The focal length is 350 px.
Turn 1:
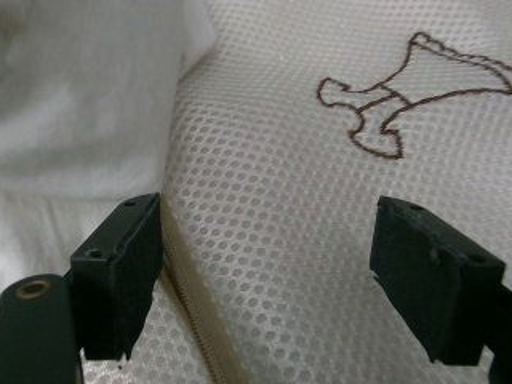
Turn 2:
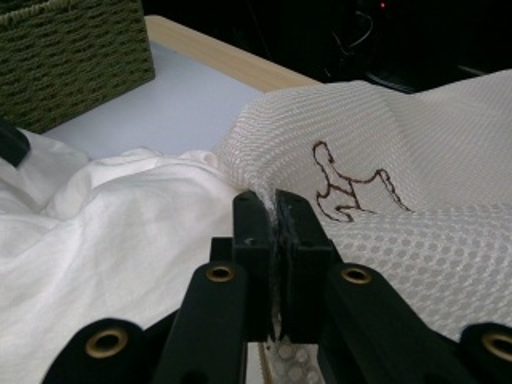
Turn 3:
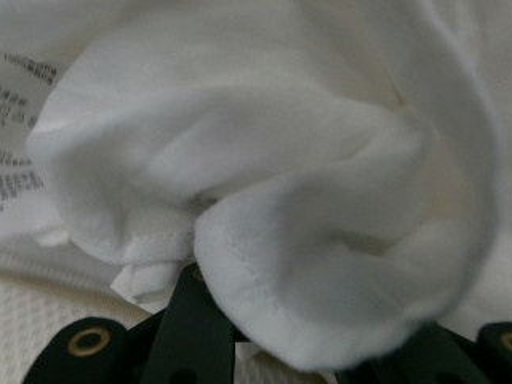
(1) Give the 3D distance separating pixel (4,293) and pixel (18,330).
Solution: 19 mm.
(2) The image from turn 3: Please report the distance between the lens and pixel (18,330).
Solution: 112 mm.
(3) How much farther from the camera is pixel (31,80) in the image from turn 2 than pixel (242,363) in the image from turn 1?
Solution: 231 mm.
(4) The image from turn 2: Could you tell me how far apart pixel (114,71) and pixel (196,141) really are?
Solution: 140 mm.
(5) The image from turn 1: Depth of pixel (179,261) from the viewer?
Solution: 93 mm.
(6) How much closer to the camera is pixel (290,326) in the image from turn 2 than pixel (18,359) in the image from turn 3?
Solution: 28 mm.
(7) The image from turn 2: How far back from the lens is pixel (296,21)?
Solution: 1405 mm.
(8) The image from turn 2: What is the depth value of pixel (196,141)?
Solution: 356 mm.
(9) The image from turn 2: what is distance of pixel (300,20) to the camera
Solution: 1396 mm.
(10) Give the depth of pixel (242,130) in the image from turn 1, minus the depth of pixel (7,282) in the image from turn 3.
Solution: 36 mm.
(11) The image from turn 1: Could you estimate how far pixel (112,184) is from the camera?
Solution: 109 mm.
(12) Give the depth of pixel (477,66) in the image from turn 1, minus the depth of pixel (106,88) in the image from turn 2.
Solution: -245 mm.
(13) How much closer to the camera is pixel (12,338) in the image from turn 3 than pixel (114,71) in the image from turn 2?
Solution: 281 mm.
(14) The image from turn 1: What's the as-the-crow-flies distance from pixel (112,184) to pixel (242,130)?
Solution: 52 mm.
